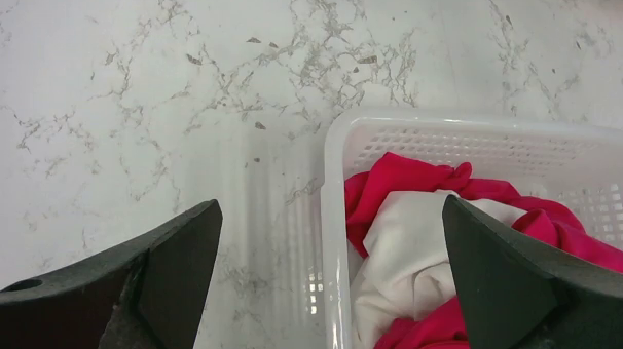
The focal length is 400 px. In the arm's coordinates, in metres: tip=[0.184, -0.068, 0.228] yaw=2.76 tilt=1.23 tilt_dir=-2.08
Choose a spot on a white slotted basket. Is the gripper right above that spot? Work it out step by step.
White slotted basket: pixel (592, 168)
Going straight down, the gripper lands at: (246, 259)
Offset right in the image: about 0.355 m
Offset up in the image: about 0.100 m
Image right, in the arm's axes = (cos(yaw), sin(yaw)) = (cos(2.76), sin(2.76)) = (-0.928, 0.372)
Image up, in the arm's axes = (-sin(yaw), cos(yaw)) = (-0.372, -0.928)
Move = offset right * image right + offset up * image up = 0.355 * (-0.928, 0.372) + 0.100 * (-0.372, -0.928) = (-0.367, 0.039) m
Goal = tip + move = (0.184, -0.068) + (-0.367, 0.039) = (-0.183, -0.029) m
Distance to move = sqrt((-0.367)^2 + 0.039^2) = 0.369 m
Lined up (within 0.02 m)? 0.369 >= 0.02, so no
